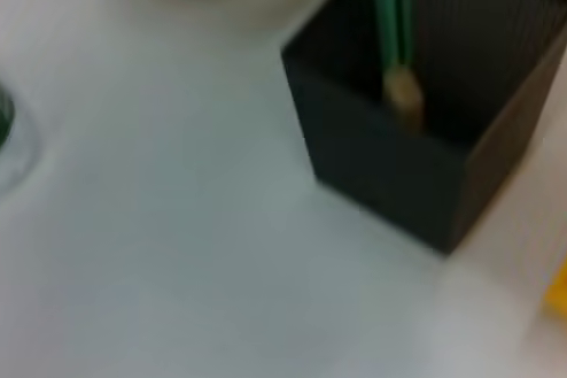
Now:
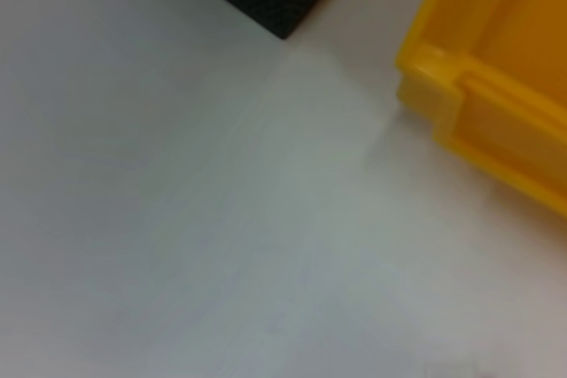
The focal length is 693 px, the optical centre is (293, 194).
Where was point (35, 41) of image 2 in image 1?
[273, 268]
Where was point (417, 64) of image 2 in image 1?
[560, 301]
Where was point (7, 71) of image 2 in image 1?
[255, 289]
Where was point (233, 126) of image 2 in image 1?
[416, 325]
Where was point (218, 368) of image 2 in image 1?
out of view
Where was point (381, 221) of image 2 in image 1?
out of view
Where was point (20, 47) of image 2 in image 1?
[263, 272]
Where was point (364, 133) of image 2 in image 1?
[514, 329]
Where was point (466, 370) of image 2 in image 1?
out of view
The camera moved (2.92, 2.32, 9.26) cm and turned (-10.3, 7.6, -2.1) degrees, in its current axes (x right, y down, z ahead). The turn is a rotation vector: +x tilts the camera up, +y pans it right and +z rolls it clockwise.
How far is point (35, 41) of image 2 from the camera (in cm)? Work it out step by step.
In image 1: (273, 268)
Lens distortion: small
Corrected for the turn = (273, 268) rotated by (10.3, -7.6, 2.1) degrees = (180, 141)
Disparity in x = 180 − 35 = 145 px
Pixels from centre = 180 − 293 = -113 px
Depth = (focal length × move right − pixels from centre × move ahead) ÷ disparity = (693 × 2.92 − (-113) × 9.26) ÷ 145 = (2023.56 − (-1046.38)) ÷ 145 = 3069.94 ÷ 145 = 21.2 cm
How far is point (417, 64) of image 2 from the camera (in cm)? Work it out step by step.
In image 1: (560, 301)
Lens distortion: small
Corrected for the turn = (560, 301) rotated by (10.3, -7.6, 2.1) degrees = (455, 181)
Disparity in y = 181 − 64 = 117 px
Pixels from centre = 181 − 194 = -13 px
Depth = (focal length × move down − pixels from centre × move ahead) ÷ disparity = (693 × 2.32 − (-13) × 9.26) ÷ 117 = (1607.76 − (-120.38)) ÷ 117 = 1728.14 ÷ 117 = 14.8 cm
